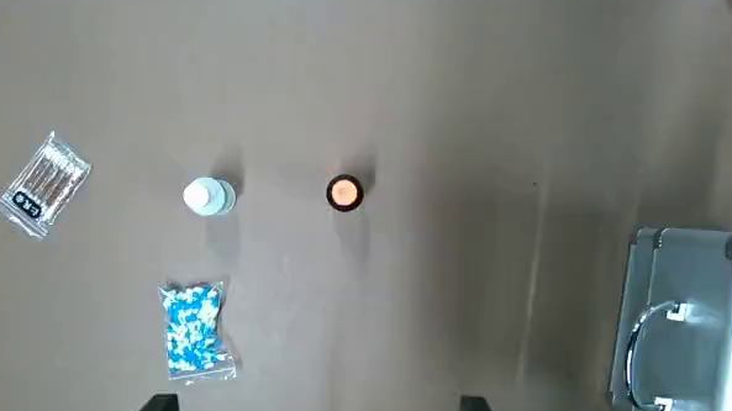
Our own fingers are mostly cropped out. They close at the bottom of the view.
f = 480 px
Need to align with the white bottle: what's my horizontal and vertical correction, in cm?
left 16, then up 6

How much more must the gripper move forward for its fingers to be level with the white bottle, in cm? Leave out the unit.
40

